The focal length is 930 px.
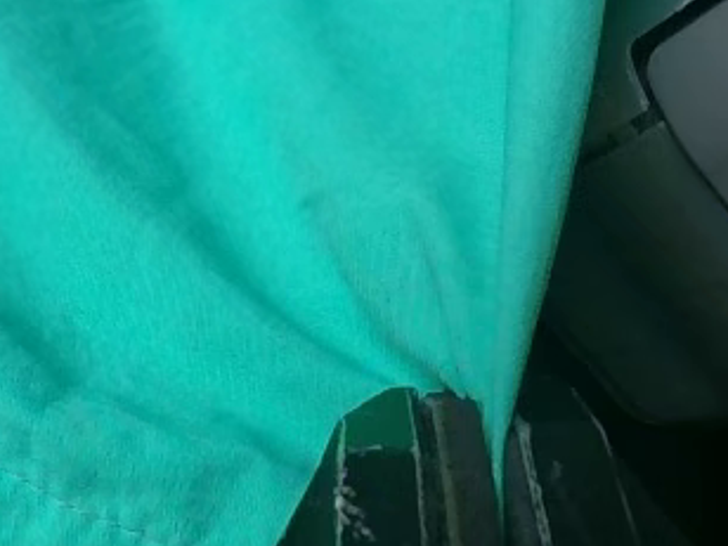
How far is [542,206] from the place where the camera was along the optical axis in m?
0.085

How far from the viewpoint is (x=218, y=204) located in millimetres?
116

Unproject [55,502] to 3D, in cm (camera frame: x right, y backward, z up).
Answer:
(-3.4, -10.1, -2.5)

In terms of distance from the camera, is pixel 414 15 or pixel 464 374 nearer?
pixel 464 374

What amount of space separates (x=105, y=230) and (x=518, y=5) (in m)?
0.054

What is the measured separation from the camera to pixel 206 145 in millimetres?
120

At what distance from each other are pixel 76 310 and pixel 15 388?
0.012m

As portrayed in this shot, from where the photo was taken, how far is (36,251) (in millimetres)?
112

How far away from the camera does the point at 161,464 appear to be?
10.2 centimetres

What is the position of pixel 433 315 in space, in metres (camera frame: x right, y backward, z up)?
(0.007, -0.100, -0.005)

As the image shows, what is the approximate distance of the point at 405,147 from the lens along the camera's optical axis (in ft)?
0.367

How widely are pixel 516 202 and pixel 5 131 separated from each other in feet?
0.223

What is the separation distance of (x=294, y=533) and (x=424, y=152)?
0.184 feet

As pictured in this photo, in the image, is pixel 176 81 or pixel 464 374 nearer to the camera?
pixel 464 374

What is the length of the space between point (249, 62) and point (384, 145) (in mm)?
23

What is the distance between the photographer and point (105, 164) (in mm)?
118

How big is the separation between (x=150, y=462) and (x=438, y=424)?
0.039 meters

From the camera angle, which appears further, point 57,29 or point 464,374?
point 57,29

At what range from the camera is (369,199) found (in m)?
0.109

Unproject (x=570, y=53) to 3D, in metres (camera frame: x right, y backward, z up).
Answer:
(0.019, -0.089, 0.020)

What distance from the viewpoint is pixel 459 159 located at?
10.9 cm
